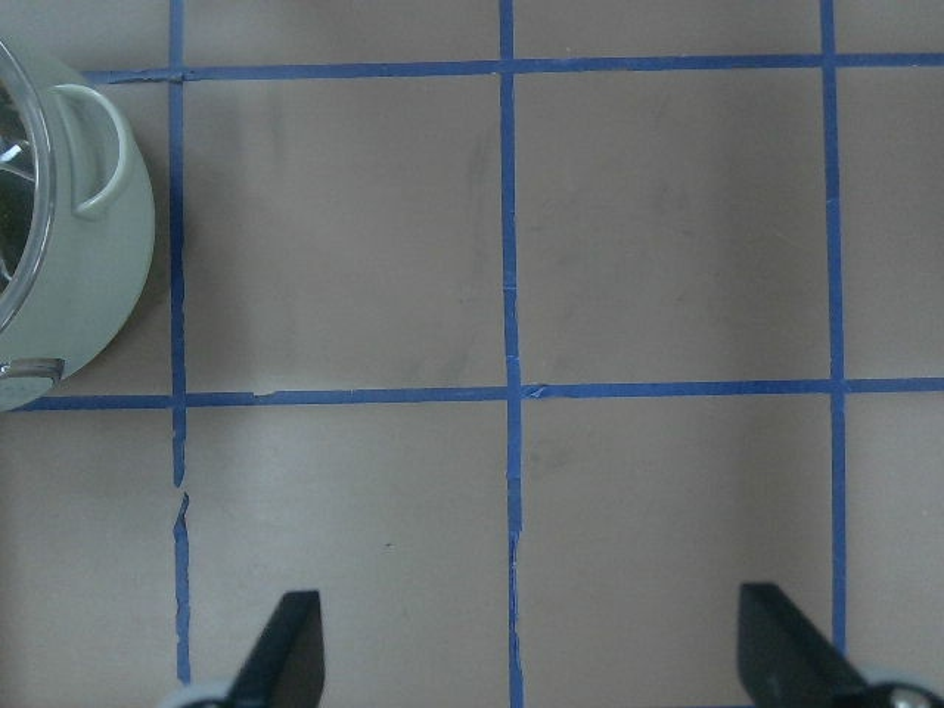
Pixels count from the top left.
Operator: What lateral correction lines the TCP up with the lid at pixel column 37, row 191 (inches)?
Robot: left by 9.8 in
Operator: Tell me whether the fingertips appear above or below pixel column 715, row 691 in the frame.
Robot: above
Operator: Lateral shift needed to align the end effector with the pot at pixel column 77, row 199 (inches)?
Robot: left by 9.3 in
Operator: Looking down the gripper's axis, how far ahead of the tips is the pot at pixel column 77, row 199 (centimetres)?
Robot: approx. 23.2 cm
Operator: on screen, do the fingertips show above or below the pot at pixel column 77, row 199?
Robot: below
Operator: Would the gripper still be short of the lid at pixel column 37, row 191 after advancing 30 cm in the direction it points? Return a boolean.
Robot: false
